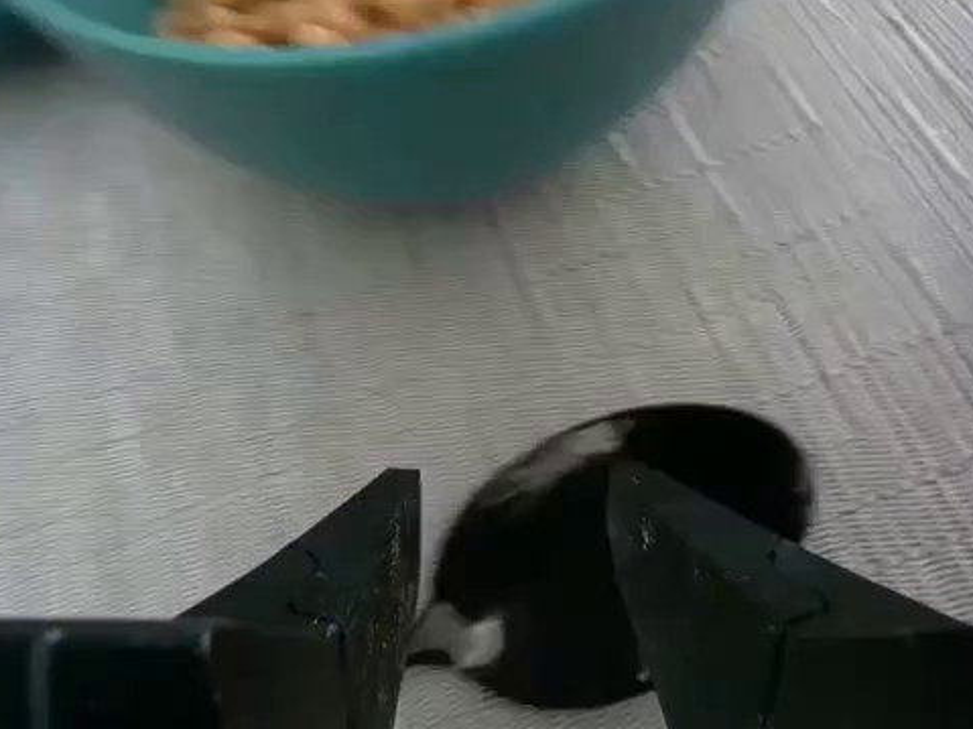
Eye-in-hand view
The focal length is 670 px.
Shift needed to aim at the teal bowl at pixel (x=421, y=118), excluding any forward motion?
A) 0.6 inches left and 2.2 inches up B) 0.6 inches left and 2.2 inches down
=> A) 0.6 inches left and 2.2 inches up
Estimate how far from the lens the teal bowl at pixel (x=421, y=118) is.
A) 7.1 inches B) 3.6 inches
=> B) 3.6 inches
